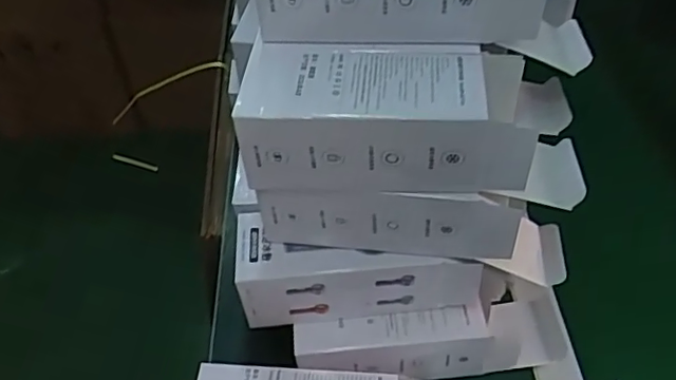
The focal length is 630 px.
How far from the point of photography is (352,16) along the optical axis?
431mm

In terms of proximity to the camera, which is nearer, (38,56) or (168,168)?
(38,56)

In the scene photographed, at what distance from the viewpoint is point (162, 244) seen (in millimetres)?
2121

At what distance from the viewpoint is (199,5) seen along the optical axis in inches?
60.62

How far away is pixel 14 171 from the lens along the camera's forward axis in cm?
212.3

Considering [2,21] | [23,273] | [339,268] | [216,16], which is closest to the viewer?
[339,268]

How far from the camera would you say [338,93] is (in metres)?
0.41

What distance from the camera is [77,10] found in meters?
1.64

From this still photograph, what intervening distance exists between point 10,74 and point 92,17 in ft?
1.41

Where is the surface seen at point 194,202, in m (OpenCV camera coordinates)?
(-0.490, 0.042, 2.172)

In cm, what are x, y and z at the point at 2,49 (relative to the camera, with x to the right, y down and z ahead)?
(-95.1, -40.0, 180.1)

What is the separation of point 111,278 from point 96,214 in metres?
0.22

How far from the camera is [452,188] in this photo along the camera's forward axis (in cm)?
43.3

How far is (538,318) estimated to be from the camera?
603 mm

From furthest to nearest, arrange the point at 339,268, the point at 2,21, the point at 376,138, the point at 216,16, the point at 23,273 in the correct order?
the point at 23,273 → the point at 2,21 → the point at 216,16 → the point at 339,268 → the point at 376,138

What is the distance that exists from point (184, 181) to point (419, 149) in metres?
1.87

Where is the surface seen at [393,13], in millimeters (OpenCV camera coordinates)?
(37, -118, 425)

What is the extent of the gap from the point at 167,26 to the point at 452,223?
1.36m

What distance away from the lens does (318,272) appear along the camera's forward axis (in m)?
0.49

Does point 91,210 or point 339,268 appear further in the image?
point 91,210

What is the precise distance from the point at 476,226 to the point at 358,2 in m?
0.18

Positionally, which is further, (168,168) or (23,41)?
(168,168)

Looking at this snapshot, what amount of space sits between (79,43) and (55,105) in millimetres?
314
